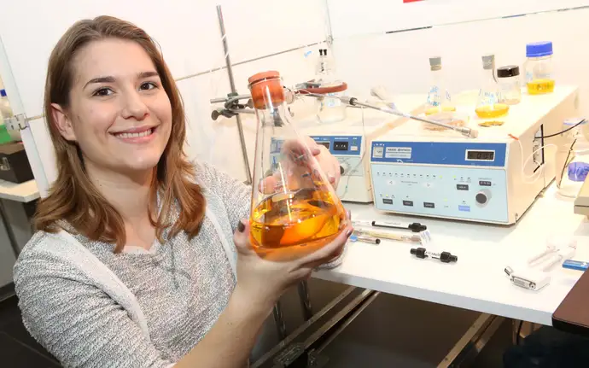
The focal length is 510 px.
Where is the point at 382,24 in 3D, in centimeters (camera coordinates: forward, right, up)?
(196, 34, 61)

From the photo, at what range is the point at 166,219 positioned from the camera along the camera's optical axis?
110 cm

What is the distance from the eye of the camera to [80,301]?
2.83 feet

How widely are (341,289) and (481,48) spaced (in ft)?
3.27

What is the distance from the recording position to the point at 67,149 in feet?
3.43

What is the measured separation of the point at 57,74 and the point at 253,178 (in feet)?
1.43

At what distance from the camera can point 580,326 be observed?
792 mm

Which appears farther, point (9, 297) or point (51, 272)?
point (9, 297)

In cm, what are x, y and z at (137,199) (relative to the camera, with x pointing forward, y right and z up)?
(109, -34, -3)

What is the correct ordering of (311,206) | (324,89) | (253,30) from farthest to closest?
(253,30) → (324,89) → (311,206)

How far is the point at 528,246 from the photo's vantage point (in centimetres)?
113

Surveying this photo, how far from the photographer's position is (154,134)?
40.0 inches

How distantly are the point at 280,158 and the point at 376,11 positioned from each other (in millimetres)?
1288

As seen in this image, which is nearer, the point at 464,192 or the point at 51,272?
the point at 51,272

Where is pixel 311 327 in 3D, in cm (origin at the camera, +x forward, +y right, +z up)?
(167, 6, -47)

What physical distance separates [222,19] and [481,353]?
1310mm

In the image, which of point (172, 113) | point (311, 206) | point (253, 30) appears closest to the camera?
point (311, 206)

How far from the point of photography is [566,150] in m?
1.40

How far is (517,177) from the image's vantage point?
1186 mm

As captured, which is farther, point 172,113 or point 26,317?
point 172,113

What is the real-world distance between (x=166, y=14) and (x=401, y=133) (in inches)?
30.0

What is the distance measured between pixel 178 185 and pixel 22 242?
8.28ft

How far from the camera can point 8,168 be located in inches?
93.7
